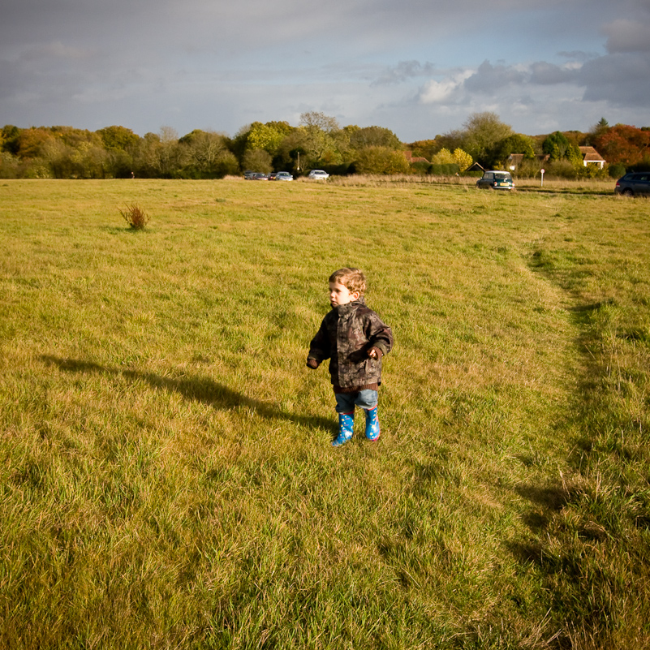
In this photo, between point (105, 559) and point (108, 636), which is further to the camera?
point (105, 559)

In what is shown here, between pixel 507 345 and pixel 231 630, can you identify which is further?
pixel 507 345

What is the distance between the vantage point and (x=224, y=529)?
9.40 ft

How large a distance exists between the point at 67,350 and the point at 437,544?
475 cm

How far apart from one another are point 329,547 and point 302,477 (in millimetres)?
711

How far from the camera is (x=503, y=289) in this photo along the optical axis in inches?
378

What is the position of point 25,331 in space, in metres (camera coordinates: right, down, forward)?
(-3.88, 0.08, 6.16)

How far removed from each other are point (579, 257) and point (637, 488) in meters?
11.1

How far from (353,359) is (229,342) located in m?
2.73

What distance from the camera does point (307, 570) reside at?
2568 mm

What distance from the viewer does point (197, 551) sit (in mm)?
2693

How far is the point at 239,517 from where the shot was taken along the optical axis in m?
2.98

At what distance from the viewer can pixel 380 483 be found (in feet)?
11.1

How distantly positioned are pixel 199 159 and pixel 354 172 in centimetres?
2792

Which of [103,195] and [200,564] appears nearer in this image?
[200,564]

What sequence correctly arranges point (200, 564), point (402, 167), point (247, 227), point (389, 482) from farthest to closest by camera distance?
point (402, 167) → point (247, 227) → point (389, 482) → point (200, 564)

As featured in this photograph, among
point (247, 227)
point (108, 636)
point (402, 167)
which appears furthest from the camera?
point (402, 167)

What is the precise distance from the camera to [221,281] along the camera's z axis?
9.26 metres

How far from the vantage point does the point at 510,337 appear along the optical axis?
6859 millimetres

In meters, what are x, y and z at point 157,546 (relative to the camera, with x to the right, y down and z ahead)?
(-0.96, 1.27, 2.72)

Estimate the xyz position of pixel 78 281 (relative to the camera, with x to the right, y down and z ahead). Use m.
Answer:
(-4.50, -0.78, 8.67)

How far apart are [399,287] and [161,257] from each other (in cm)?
560

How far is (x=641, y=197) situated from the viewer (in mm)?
29109
